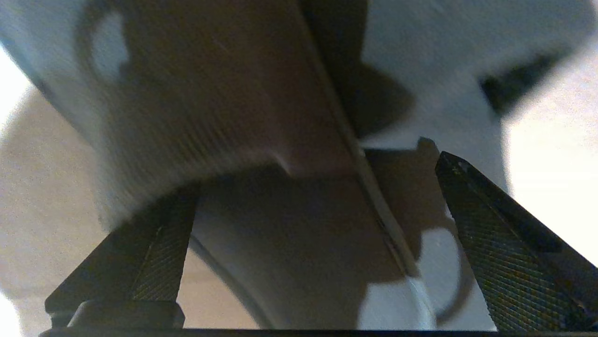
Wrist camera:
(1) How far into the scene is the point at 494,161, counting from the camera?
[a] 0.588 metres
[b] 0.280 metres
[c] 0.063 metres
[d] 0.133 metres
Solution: [d]
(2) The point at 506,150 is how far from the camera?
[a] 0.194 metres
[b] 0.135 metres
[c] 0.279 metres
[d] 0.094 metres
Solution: [b]
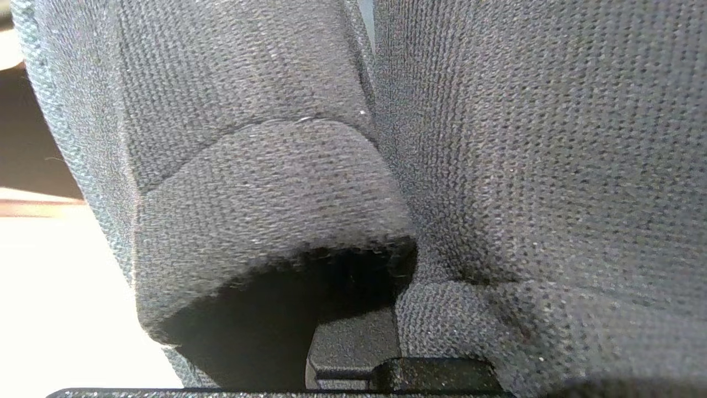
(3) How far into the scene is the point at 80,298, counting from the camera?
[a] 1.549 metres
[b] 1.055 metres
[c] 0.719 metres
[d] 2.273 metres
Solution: [c]
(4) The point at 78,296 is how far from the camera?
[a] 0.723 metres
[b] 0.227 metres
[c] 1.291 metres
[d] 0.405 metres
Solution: [a]
